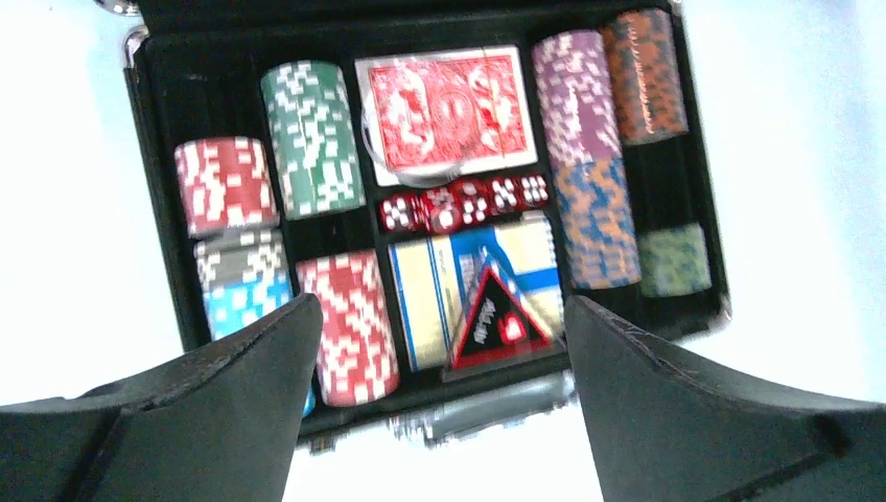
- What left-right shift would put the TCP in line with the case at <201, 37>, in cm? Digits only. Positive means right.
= -10.7
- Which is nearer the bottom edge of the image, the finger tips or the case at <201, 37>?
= the finger tips
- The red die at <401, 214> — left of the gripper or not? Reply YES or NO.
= YES
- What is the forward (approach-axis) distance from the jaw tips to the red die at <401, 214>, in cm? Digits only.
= 8.3
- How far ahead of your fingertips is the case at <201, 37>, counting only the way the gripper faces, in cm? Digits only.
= 12.1
